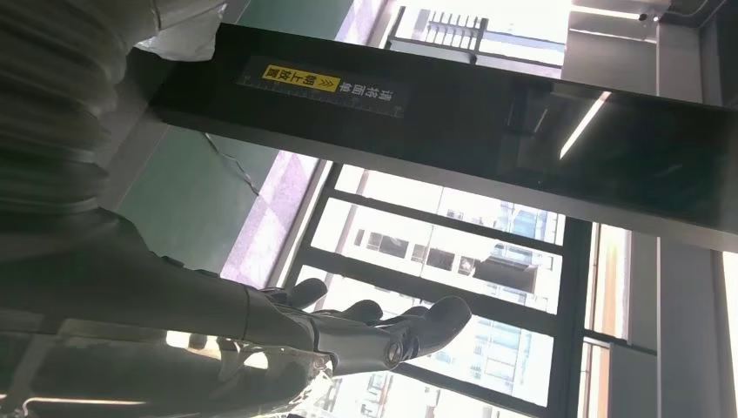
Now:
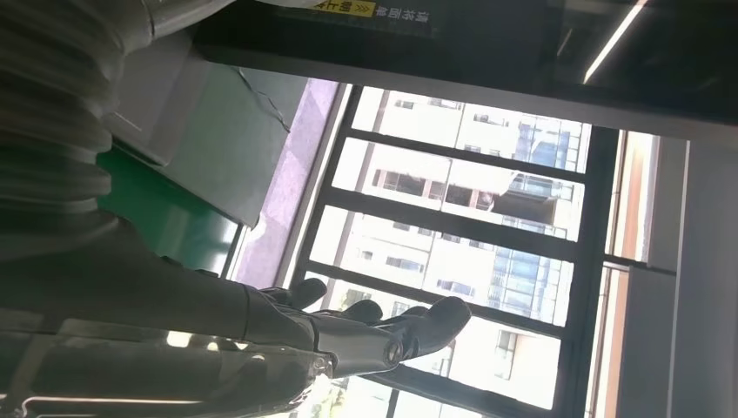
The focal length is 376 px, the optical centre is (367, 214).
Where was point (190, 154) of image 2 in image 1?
[139, 216]
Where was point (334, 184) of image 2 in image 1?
[313, 243]
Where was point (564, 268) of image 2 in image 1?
[546, 339]
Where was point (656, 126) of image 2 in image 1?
[623, 219]
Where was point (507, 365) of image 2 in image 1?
out of view
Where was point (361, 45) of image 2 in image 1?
[322, 119]
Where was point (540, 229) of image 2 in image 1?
[522, 297]
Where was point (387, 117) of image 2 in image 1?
[371, 180]
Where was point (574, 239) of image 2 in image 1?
[554, 312]
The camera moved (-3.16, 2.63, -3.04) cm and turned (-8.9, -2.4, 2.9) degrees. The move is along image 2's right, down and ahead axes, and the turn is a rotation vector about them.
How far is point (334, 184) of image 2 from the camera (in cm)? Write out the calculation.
Match in image 1: (313, 243)
Lens distortion: small
Corrected for the turn = (313, 243) rotated by (8.9, 2.4, -2.9) degrees = (329, 187)
Shift in x = 329 - 334 = -5 px, too small to triangulate
Depth ≈ 286.9 cm
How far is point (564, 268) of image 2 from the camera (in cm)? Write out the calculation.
Match in image 1: (546, 339)
Lens distortion: small
Corrected for the turn = (546, 339) rotated by (8.9, 2.4, -2.9) degrees = (563, 269)
Shift in x = 563 - 564 = -1 px, too small to triangulate
Depth ≈ 248.0 cm
